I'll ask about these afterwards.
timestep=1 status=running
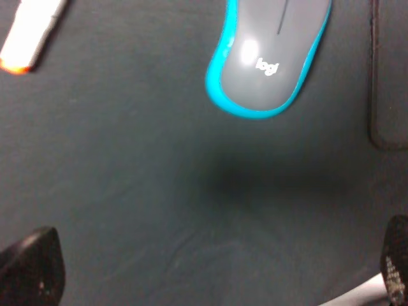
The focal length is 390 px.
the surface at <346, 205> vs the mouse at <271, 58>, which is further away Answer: The surface at <346, 205>.
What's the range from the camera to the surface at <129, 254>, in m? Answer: 0.273 m.
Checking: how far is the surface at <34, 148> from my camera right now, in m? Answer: 0.247 m.
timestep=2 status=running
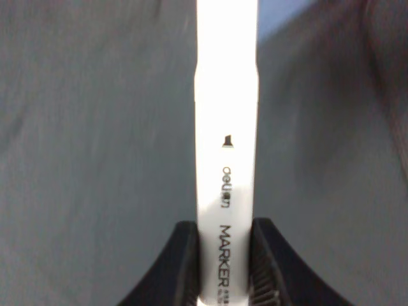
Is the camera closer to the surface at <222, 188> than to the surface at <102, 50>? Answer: Yep.
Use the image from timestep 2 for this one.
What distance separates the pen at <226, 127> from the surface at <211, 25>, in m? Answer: 0.026 m.
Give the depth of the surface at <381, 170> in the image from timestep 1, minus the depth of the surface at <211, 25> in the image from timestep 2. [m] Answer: 0.177 m.
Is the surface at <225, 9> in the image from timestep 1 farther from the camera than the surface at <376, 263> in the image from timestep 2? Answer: Nope.
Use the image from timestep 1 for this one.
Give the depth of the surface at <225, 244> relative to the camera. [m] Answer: 0.278 m.
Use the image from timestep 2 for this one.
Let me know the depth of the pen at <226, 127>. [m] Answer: 0.100 m.
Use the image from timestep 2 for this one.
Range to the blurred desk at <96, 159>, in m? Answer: 0.284 m.
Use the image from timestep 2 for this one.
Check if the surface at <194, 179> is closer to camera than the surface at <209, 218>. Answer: Nope.
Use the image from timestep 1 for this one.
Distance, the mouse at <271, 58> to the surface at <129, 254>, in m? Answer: 0.164 m.
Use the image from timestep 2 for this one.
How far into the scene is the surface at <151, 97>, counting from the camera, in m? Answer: 0.264 m.
